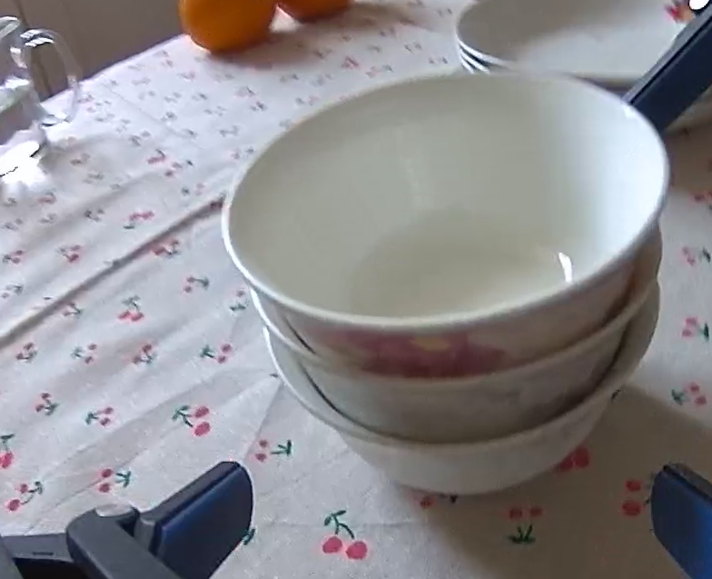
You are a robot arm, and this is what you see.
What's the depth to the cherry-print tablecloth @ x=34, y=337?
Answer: I'd estimate 331 millimetres.
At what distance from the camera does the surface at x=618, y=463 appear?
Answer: Around 219 millimetres.
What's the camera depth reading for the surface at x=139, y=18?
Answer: 1152 millimetres.
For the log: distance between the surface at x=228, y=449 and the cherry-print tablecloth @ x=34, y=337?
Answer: It's about 146 millimetres.
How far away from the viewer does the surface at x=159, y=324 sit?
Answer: That's 319 millimetres.
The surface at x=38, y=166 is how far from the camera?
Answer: It's roughly 478 millimetres from the lens.
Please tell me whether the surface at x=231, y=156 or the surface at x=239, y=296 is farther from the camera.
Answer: The surface at x=231, y=156 is further away.
